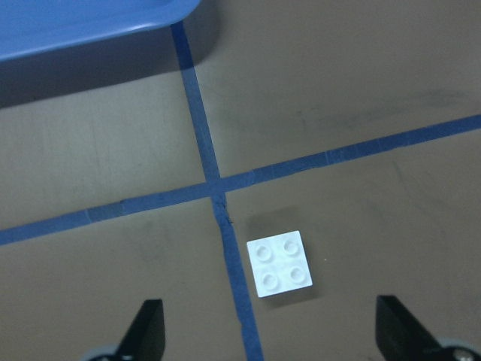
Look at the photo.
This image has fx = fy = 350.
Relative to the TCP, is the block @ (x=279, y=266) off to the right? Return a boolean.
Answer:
True
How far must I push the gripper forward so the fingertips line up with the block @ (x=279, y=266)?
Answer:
4.3 cm
